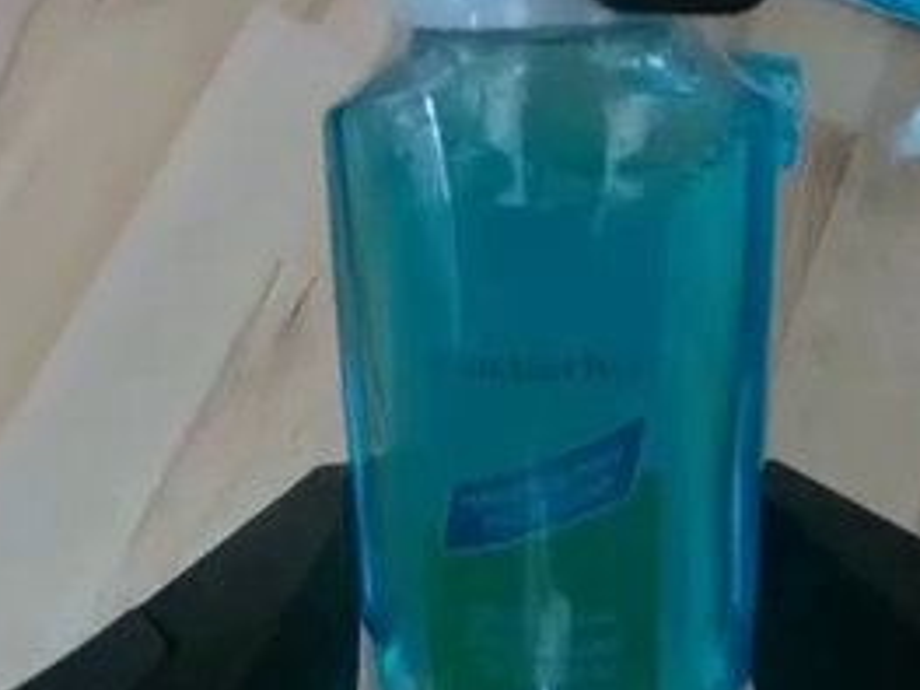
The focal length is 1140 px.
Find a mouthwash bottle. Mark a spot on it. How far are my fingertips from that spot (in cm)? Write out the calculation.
Where the fingertips would meet: pixel (560, 499), depth ≈ 11.0 cm
Mouthwash bottle: pixel (561, 138), depth ≈ 8.3 cm
Forward = object depth - fingertip depth = 8.3 - 11.0 = -2.7 cm
Right of the fingertips ≈ -0.2 cm
Down from the fingertips ≈ -3.1 cm
Total distance = sqrt(forward^2 + right^2 + down^2) = sqrt((-2.7)^2 + (-0.2)^2 + (-3.1)^2) = 4.1 cm
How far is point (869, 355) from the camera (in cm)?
29.2
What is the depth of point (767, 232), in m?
0.093
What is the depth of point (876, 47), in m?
0.325
